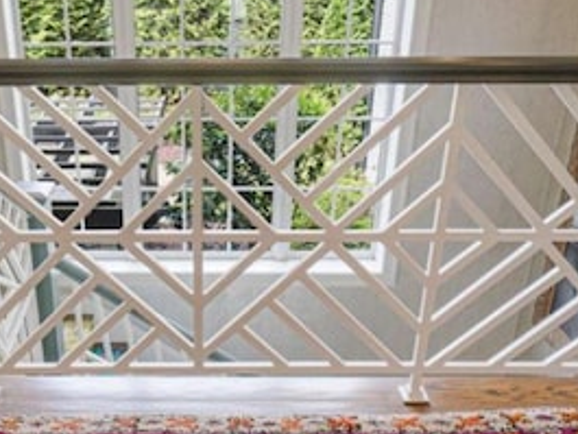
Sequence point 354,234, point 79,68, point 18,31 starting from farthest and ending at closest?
point 18,31, point 354,234, point 79,68

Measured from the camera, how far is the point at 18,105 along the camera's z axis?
12.9 feet

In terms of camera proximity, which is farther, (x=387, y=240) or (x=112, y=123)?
(x=112, y=123)

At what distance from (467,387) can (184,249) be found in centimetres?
272

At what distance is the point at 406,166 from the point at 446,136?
118 mm

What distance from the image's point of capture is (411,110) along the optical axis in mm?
1720

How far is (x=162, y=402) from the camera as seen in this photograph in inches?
73.0

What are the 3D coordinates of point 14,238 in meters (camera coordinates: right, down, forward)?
(-0.67, 0.05, 1.66)

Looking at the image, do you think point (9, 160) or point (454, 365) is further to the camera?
point (9, 160)

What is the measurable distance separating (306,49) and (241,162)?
2.40ft

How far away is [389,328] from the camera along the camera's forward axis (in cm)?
455

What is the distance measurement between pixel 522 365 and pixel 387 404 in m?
0.39

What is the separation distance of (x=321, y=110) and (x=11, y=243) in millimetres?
2812

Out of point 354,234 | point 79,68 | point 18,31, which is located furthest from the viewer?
point 18,31

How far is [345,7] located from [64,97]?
1662 mm

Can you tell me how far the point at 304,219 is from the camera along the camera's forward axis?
448cm

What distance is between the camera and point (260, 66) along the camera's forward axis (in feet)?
4.95

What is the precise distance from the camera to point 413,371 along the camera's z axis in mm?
1926

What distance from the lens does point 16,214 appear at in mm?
3685

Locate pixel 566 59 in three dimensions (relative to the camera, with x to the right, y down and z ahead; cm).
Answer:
(56, -32, 160)

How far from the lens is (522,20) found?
3.99 m

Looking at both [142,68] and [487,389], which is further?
[487,389]

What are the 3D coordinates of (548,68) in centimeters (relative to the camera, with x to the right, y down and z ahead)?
(52, -30, 158)
